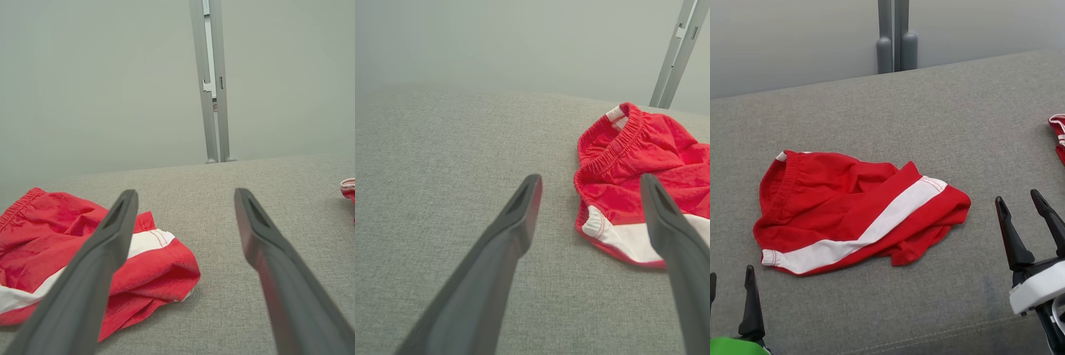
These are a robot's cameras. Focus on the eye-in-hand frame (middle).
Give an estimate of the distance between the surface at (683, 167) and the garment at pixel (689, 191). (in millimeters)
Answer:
28 mm
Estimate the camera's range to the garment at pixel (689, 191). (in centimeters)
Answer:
21.1 cm
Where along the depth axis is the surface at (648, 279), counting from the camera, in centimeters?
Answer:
19.1 cm
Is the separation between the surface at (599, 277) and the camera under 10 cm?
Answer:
no
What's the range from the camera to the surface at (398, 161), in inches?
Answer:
11.4 in
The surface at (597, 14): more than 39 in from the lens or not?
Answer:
no
